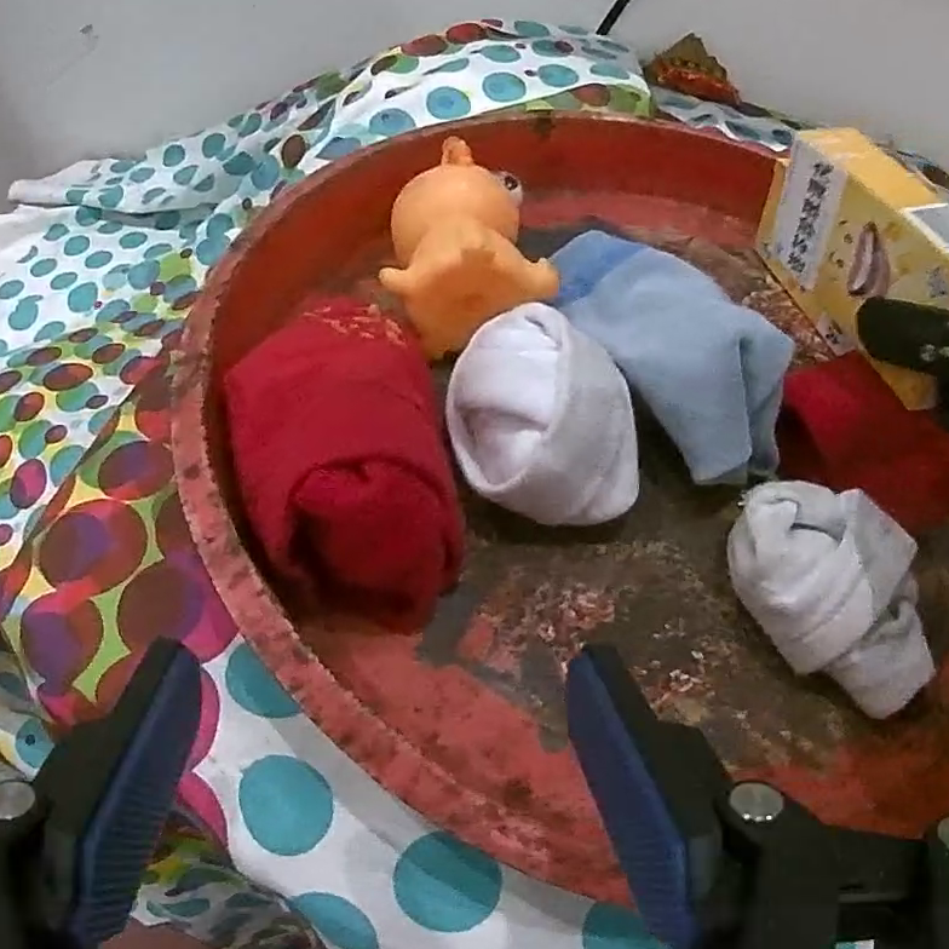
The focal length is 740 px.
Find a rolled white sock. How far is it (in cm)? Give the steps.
Position in the image: (546, 418)
Edges: (530, 304), (549, 526)
Size in pixels = sqrt((549 - 530)^2 + (526 - 304)^2) = 223 px
Real size ≈ 6.2 cm
Depth = focal length * real size / size in pixels = 740 * 6.2 / 223 = 20.6 cm
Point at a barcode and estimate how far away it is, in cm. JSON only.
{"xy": [943, 228], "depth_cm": 16.3}
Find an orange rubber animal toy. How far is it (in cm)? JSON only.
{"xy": [461, 248], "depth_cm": 22.2}
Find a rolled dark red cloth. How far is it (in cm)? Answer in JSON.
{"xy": [340, 472], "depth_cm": 15.8}
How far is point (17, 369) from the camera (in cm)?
40.0
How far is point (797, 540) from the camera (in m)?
0.17
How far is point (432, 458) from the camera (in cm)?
17.2
